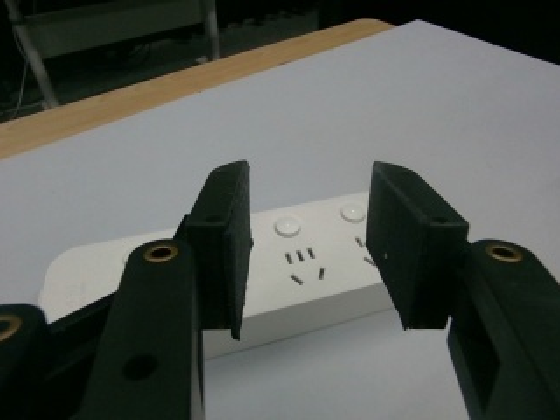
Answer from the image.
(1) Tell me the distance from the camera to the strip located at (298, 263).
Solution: approx. 207 millimetres
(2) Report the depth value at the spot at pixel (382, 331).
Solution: approx. 212 millimetres
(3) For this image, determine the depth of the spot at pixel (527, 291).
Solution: approx. 64 millimetres
